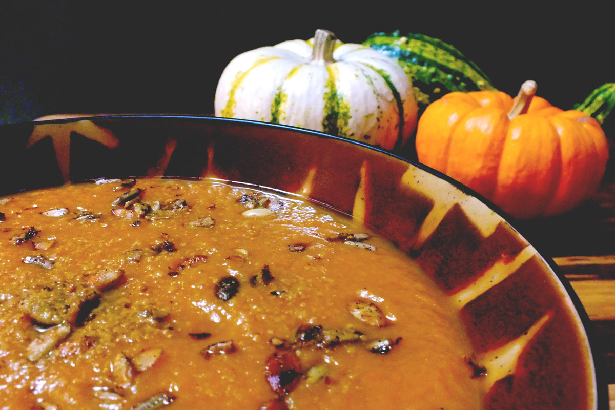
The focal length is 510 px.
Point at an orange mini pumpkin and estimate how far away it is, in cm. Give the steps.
Location: (514, 149)
Edge pixels: (418, 123), (602, 173)
Apparent size = sqrt((602 - 418)^2 + (173 - 123)^2) = 191 px
Physical size: about 7.9 cm
Depth = focal length * physical size / apparent size = 510 * 7.9 / 191 = 21.1 cm
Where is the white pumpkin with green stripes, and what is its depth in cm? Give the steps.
Location: (322, 90)
Edge pixels: (222, 76), (415, 103)
Apparent size = sqrt((415 - 222)^2 + (103 - 76)^2) = 195 px
Physical size: about 9.3 cm
Depth = focal length * physical size / apparent size = 510 * 9.3 / 195 = 24.3 cm
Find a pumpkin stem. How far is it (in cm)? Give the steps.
Location: (523, 99)
Edge pixels: (511, 119), (533, 81)
Apparent size = sqrt((533 - 511)^2 + (119 - 81)^2) = 44 px
Physical size: about 1.8 cm
Depth = focal length * physical size / apparent size = 510 * 1.8 / 44 = 20.9 cm
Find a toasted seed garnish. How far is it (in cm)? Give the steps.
Location: (47, 342)
Edge pixels: (27, 356), (69, 326)
Apparent size = sqrt((69 - 27)^2 + (356 - 326)^2) = 52 px
Physical size: about 1.4 cm
Depth = focal length * physical size / apparent size = 510 * 1.4 / 52 = 13.7 cm
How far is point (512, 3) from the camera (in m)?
0.336
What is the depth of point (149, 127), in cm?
20.0
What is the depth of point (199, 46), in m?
0.328
